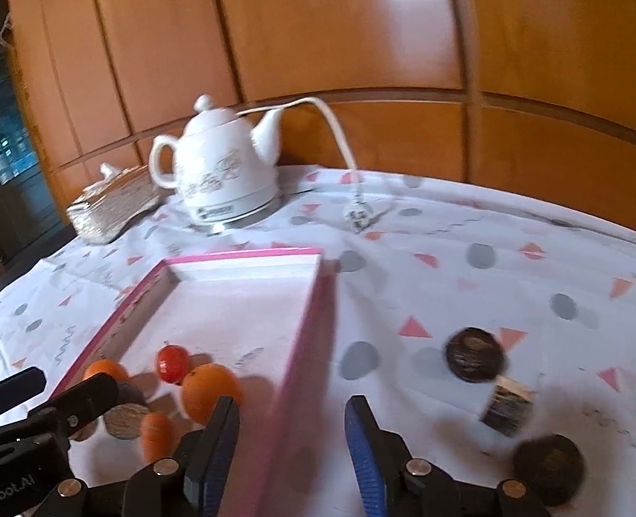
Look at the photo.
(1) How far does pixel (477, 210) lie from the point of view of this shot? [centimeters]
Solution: Looks like 40 cm.
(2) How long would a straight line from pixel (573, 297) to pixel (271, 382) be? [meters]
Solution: I'd say 0.30 m.
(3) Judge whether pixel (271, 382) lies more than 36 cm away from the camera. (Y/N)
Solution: N
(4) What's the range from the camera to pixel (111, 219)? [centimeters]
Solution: Pixel (111, 219) sits about 55 cm away.
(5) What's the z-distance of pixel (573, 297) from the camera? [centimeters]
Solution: It's roughly 26 cm from the lens.
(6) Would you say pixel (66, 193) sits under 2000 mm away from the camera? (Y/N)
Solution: Y
